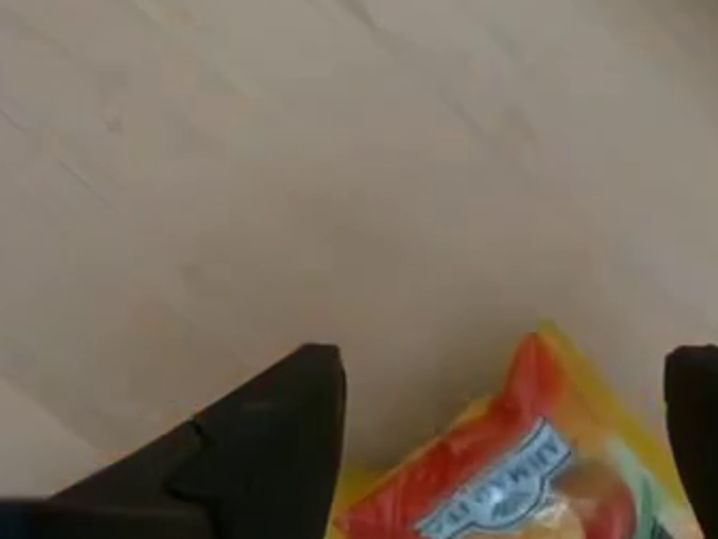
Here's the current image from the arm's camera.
the orange-yellow tea sachet at column 512, row 493 camera distance (centimetres) ... 12
the spot at column 359, row 537 vs the spot at column 324, row 403 farther ... spot at column 359, row 537
